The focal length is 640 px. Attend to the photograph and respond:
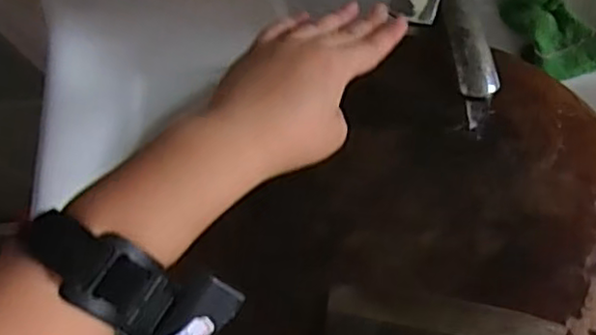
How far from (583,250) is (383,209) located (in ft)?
0.53

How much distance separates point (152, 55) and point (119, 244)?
0.39 meters

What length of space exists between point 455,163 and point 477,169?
1.9cm

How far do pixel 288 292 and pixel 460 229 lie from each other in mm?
139

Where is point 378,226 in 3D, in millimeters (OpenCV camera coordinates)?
(65, 47, 504)

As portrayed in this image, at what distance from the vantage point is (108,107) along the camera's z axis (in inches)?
26.11

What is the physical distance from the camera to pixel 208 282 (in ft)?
1.15

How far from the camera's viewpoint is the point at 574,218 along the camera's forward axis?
18.62 inches

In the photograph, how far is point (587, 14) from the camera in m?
0.59

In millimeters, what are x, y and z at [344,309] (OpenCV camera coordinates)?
(36, 106, 476)

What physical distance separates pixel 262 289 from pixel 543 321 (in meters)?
0.21

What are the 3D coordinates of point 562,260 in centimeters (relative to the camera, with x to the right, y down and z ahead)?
(20.1, 7.0, 45.8)

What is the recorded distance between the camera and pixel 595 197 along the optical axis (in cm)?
47.8

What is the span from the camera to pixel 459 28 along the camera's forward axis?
0.49 meters

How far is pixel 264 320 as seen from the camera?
1.577ft

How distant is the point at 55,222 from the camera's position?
32.4 cm

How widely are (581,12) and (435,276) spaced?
313mm

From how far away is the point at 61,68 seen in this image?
63.0 centimetres
